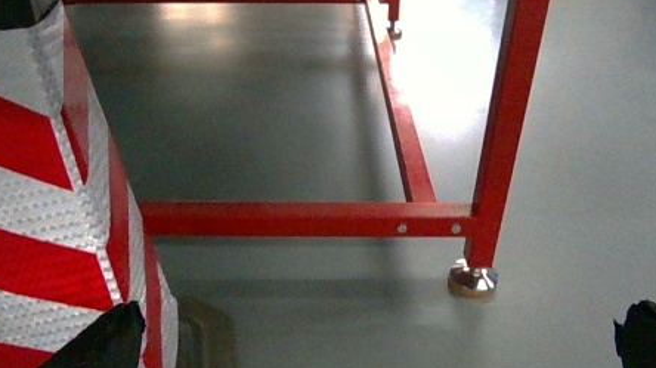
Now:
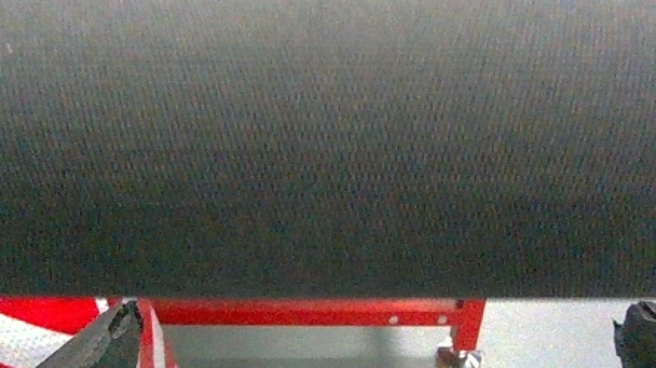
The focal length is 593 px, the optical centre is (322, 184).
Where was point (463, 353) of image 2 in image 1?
[477, 272]
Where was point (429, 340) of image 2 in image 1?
[440, 262]
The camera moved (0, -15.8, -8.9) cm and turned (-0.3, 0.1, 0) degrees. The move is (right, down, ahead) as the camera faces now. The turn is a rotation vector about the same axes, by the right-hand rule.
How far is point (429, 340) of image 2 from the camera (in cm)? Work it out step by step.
In image 1: (440, 262)
Lens distortion: small
With the camera's turn undone = (440, 262) rotated by (0.3, -0.1, 0) degrees = (439, 259)
Parallax in y = 259 - 340 = -81 px
Pixels from centre = 259 - 184 = 75 px
Depth = (focal length * move down - pixels from centre * move ahead) / parallax = (593 * (-15.8) - 75 * (-8.9)) / (-81) = (-9369.4 - (-667.5)) / (-81) = -8701.9 / (-81) = 107.4 cm
